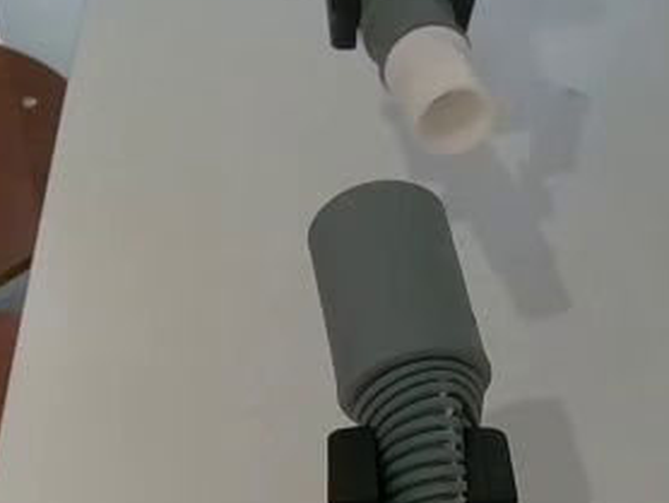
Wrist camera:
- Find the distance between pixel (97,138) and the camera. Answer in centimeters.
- 49.8 cm
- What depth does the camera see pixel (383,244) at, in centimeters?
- 18.5 cm
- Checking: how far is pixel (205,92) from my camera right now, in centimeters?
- 52.1 cm
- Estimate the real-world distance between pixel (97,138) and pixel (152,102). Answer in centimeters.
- 3.8 cm
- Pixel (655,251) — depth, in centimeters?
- 43.1 cm
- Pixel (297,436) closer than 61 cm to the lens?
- yes
